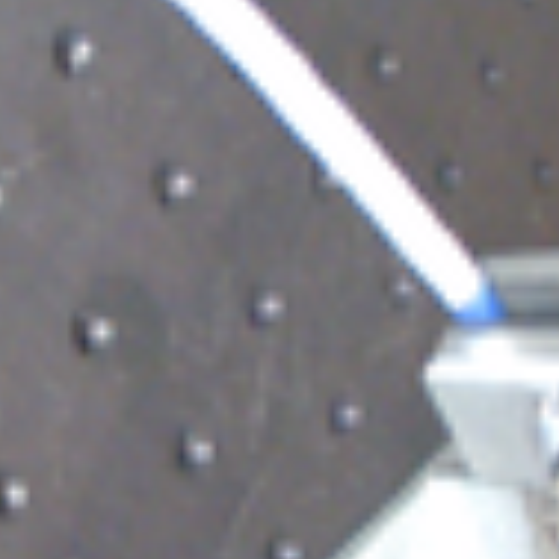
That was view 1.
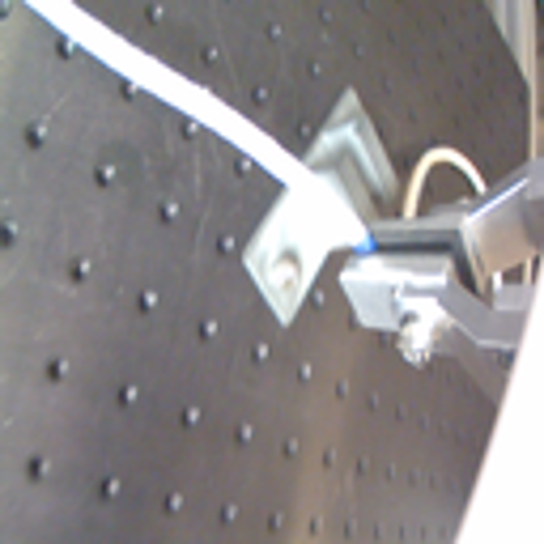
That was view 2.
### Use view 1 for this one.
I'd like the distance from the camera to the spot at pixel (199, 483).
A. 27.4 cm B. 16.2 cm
B.

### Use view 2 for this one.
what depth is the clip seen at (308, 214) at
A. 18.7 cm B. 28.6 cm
A.

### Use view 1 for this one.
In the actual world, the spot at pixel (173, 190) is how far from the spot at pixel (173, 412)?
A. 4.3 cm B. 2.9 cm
B.

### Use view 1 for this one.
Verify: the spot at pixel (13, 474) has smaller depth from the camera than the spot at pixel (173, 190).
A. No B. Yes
B.

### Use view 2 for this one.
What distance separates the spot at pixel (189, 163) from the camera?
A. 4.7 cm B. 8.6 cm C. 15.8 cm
C.

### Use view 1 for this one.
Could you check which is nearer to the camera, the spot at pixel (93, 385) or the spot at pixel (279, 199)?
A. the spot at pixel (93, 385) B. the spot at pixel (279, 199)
A.

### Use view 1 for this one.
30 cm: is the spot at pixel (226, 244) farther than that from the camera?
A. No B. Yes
A.

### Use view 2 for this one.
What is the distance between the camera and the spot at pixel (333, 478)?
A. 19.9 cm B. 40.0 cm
A.

